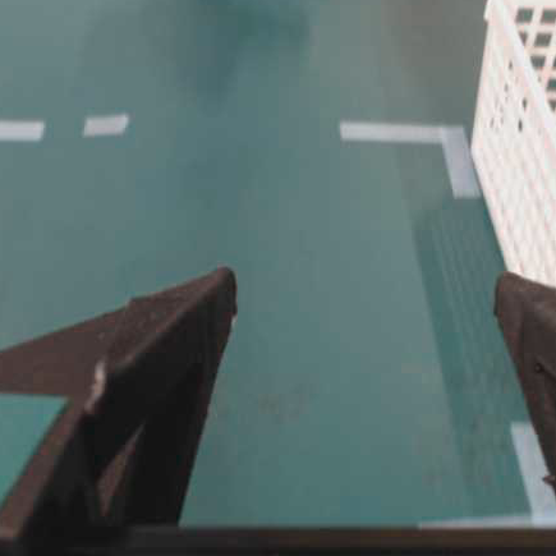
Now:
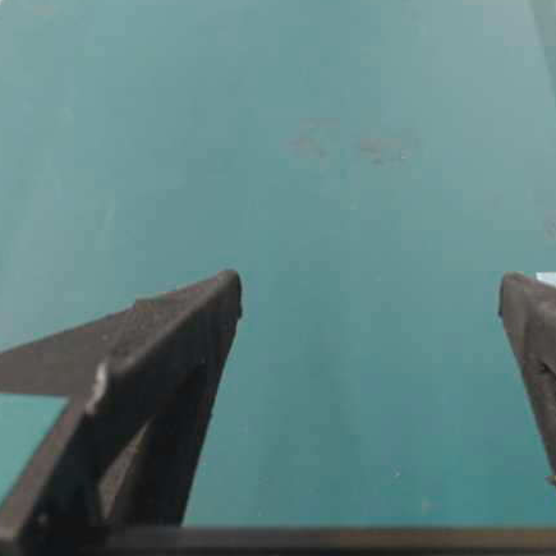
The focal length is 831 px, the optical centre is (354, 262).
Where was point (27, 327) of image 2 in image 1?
out of view
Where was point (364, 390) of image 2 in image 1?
out of view
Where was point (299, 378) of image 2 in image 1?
out of view
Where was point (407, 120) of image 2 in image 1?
[303, 374]
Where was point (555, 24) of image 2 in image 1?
[435, 258]
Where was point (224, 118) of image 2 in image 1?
hidden
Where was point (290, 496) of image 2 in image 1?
out of view
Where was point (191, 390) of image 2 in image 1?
on the gripper
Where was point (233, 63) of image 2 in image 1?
hidden
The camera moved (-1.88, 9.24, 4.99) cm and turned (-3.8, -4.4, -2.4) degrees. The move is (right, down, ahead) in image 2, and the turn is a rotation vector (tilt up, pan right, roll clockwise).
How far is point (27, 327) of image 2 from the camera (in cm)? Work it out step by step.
In image 1: out of view, so can't triangulate
Depth by eye ≈ 28.9 cm
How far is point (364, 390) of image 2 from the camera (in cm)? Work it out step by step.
In image 1: out of view, so can't triangulate
Depth by eye ≈ 28.4 cm
